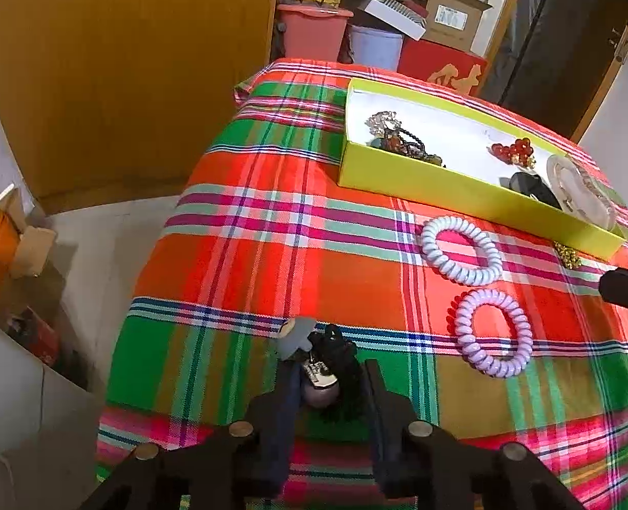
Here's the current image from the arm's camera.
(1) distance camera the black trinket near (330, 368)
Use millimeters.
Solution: The camera is 114 mm from the black trinket near (330, 368).
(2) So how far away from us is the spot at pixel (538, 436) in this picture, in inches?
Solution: Looks like 4.3 in.
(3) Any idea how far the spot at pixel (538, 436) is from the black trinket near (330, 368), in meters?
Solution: They're about 0.117 m apart.
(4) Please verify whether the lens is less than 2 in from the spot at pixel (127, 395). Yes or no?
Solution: No
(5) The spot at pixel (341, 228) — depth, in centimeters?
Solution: The spot at pixel (341, 228) sits about 18.0 cm away.
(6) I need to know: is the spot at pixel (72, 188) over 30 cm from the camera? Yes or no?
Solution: Yes
